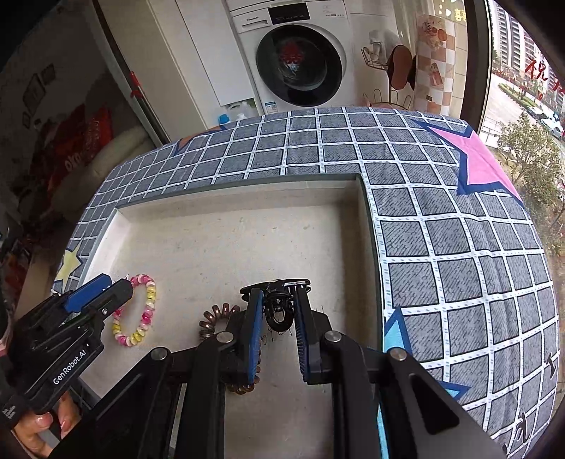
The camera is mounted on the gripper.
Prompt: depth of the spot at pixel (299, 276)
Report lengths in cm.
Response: 15.3

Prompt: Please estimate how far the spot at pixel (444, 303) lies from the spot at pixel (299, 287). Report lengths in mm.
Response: 107

